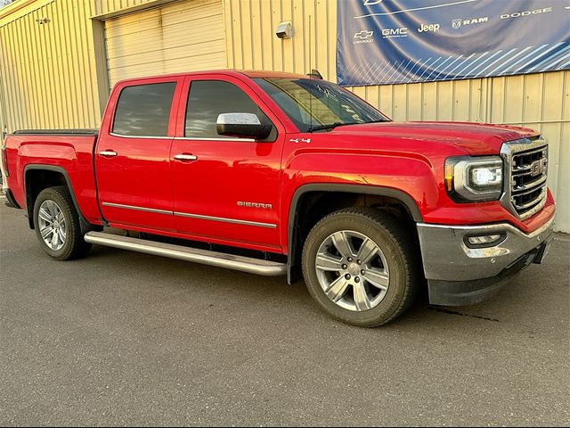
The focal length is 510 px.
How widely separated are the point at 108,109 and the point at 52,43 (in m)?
10.2

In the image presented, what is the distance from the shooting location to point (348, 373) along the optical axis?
10.1 ft

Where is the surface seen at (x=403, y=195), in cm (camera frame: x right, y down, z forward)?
(79, -12, 337)

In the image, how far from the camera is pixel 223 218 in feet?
14.1

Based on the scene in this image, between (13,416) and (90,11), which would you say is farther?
(90,11)

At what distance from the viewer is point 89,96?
12992mm

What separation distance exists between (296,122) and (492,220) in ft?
5.43

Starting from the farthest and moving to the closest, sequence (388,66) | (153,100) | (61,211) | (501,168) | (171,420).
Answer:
(388,66)
(61,211)
(153,100)
(501,168)
(171,420)

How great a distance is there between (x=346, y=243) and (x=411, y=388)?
1153mm

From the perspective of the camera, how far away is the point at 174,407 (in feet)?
9.05

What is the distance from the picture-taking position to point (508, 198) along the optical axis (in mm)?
3328

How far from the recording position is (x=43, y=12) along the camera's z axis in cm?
1388

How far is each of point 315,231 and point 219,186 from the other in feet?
3.16

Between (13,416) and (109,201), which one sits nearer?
(13,416)

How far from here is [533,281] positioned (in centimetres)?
468

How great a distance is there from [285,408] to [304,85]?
9.85ft

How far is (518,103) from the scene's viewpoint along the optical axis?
6480 millimetres

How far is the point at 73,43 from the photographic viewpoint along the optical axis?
13.1 metres

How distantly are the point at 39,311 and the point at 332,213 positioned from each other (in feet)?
8.57

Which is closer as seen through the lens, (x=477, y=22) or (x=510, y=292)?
(x=510, y=292)

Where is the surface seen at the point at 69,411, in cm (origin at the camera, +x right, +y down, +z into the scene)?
(-116, 107, 274)

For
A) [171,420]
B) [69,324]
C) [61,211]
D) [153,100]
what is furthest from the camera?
[61,211]

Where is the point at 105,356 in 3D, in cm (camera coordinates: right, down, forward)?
(-120, 95, 339)
